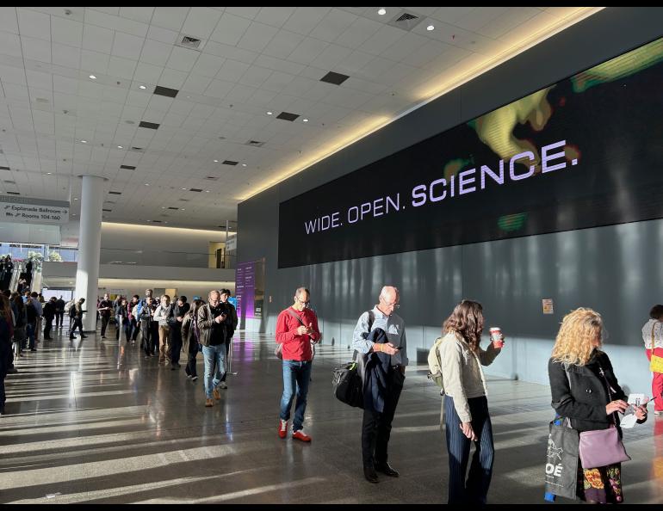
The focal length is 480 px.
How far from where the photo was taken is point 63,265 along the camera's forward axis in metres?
25.9

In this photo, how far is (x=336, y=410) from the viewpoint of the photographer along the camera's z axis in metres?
6.13

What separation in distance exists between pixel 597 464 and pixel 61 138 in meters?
16.1

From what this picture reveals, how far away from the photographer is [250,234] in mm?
21938

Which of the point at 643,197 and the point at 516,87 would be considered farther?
the point at 516,87

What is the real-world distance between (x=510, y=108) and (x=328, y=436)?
280 inches

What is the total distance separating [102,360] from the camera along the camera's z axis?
10523 mm

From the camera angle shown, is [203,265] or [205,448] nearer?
[205,448]

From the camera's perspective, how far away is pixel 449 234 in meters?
10.4

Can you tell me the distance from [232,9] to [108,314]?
12818mm

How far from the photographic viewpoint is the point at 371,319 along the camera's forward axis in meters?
3.85

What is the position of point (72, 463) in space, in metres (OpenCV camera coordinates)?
(-2.17, 1.74, 4.02)

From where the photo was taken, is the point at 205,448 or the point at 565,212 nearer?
the point at 205,448

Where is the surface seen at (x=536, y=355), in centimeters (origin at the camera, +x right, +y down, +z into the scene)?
(358, 175, 837)

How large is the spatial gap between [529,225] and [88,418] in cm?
747

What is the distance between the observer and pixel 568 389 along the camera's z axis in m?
2.76

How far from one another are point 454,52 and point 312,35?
282 centimetres

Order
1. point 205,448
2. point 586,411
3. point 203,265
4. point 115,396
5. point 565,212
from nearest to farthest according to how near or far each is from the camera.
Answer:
point 586,411, point 205,448, point 115,396, point 565,212, point 203,265

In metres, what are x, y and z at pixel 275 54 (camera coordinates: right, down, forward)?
(-1.10, -3.98, 9.50)

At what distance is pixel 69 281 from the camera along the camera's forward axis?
1083 inches

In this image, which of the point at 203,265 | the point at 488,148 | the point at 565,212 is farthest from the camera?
the point at 203,265

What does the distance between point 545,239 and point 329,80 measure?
5739 millimetres

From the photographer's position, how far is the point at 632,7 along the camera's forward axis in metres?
7.16
